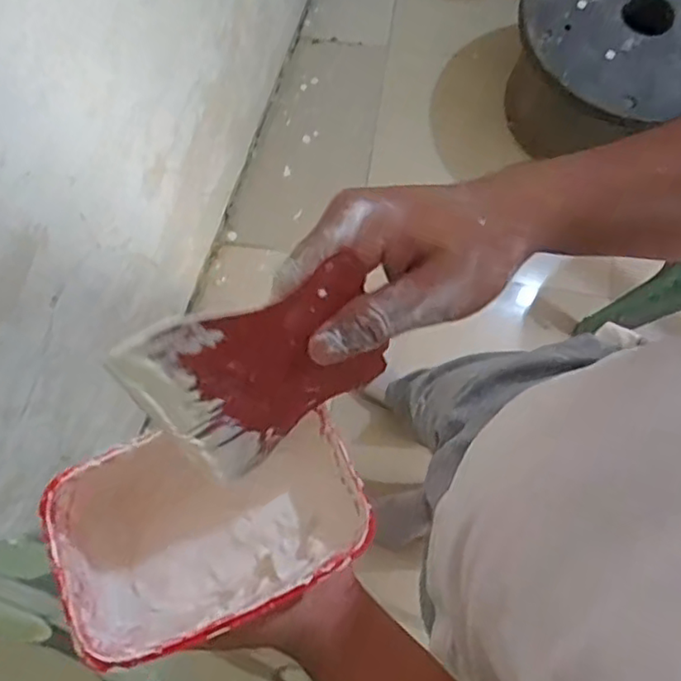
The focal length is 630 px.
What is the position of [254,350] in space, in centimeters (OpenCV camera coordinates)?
(-3.8, 0.4, 27.3)

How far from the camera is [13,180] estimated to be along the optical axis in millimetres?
667

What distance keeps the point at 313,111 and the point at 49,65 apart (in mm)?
1026

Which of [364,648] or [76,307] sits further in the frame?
[76,307]

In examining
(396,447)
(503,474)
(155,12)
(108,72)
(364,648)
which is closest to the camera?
(364,648)

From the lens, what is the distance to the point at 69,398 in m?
1.004

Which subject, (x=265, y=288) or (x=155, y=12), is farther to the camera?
(x=265, y=288)

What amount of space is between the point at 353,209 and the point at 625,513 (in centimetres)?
18.4

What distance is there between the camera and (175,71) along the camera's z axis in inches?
39.63

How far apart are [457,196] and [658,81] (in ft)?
4.126

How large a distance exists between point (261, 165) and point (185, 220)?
36.3 centimetres

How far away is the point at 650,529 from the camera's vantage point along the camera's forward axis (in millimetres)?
282

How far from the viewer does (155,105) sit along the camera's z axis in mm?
975

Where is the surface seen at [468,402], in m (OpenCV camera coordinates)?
(0.138, 0.067, 0.703)

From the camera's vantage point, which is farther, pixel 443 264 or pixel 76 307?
pixel 76 307

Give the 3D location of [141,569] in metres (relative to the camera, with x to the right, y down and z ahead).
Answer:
(-0.118, 0.134, 0.374)

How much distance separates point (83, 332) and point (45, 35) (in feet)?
1.450

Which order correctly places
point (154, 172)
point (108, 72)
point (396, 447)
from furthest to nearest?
1. point (396, 447)
2. point (154, 172)
3. point (108, 72)

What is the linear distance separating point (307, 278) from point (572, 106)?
1.260 m

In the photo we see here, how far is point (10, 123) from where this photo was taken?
24.97 inches

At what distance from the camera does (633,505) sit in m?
0.296

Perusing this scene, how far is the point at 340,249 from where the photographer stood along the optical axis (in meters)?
0.258

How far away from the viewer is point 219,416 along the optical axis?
0.960ft
